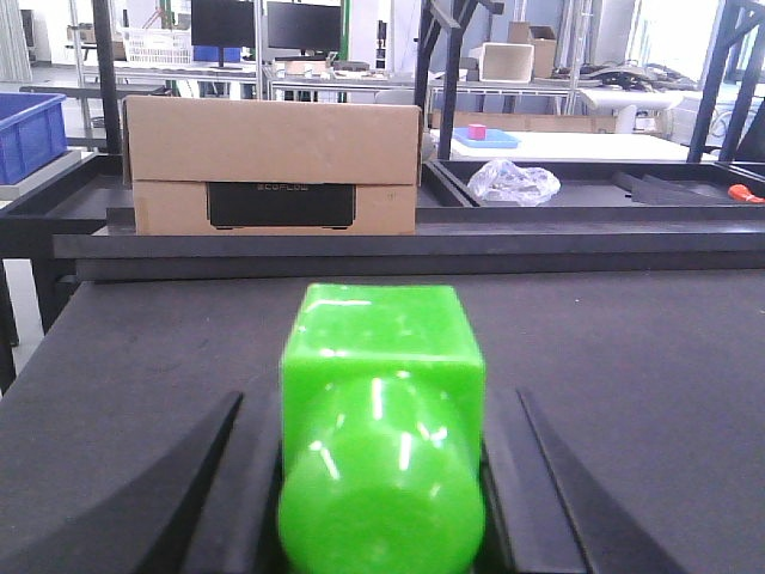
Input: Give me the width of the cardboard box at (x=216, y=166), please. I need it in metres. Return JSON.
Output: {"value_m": 0.207}
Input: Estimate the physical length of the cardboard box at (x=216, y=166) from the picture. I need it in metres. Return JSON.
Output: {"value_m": 0.443}
